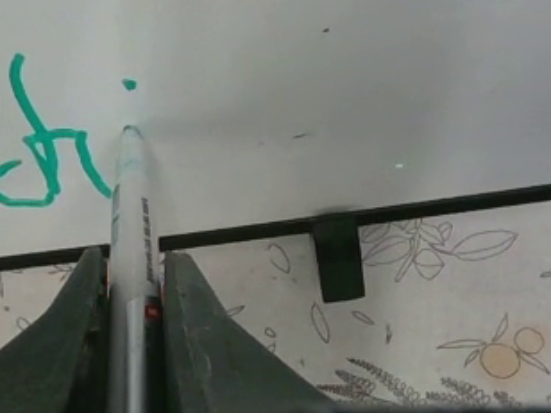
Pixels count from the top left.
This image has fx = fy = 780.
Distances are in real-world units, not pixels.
**Question:** From the spot at column 220, row 251, how far is the spot at column 54, row 199? Round it.
**Answer:** 0.06 meters.

**Question:** From where the camera stands, is the spot at column 213, row 61 or the spot at column 63, row 240 closer?
**Answer:** The spot at column 213, row 61.

**Question:** Camera distance of the spot at column 312, row 47? Round it.
**Answer:** 0.20 meters.

